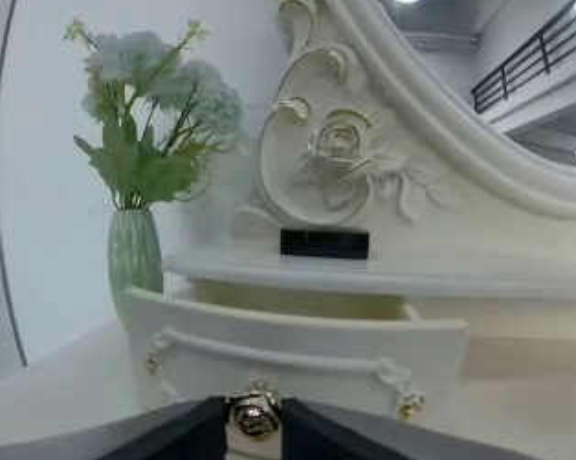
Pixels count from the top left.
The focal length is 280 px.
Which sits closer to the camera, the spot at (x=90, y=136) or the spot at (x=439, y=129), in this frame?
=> spot at (x=439, y=129)
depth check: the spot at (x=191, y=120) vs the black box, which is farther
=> spot at (x=191, y=120)
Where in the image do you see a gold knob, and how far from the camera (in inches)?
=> (x=254, y=411), 3.6 inches
